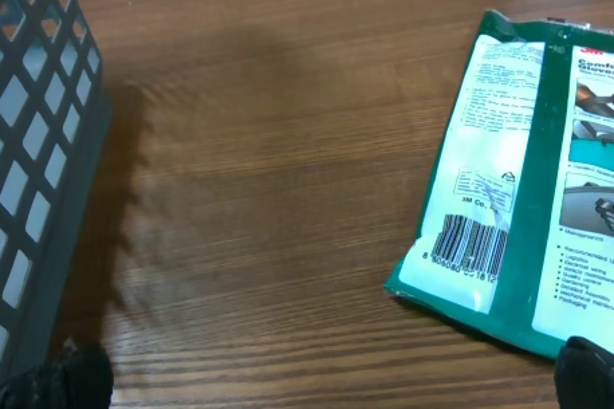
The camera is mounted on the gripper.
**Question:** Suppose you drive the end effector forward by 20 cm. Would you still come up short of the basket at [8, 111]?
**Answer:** No

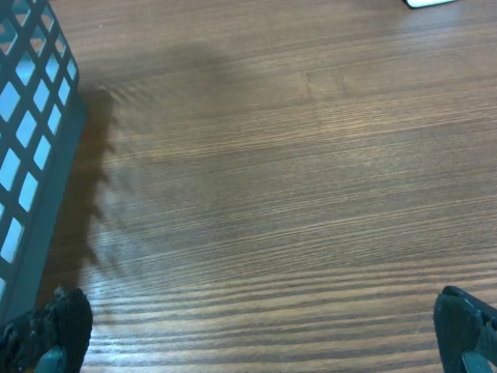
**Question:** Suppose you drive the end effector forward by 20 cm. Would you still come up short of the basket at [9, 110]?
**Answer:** No

